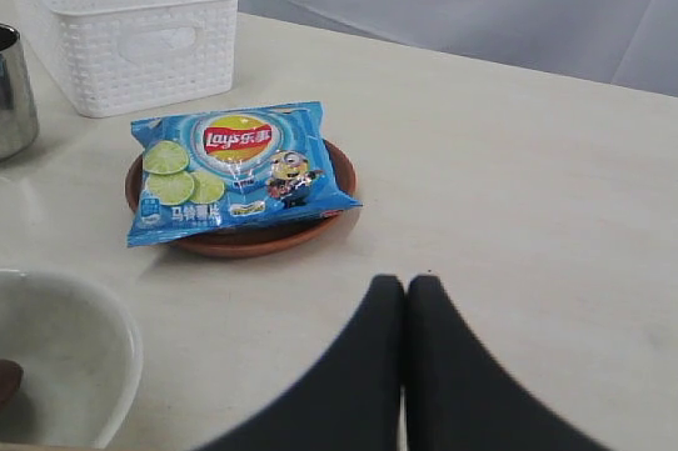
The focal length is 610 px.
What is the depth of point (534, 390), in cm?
33.1
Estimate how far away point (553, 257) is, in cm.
42.2
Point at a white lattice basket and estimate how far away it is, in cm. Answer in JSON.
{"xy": [133, 34], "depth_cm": 47.4}
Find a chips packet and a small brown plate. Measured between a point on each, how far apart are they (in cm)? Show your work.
Chips packet: at (238, 168), depth ≈ 38.5 cm
Small brown plate: at (255, 242), depth ≈ 38.1 cm
Gap in the image plane ≈ 4.8 cm
Depth gap = 38.5 - 38.1 = 0.4 cm
Straight-line distance = √(gap in the image plane² + depth gap²) = √(4.8² + 0.4²) = 4.8 cm
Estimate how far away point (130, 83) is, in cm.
49.7
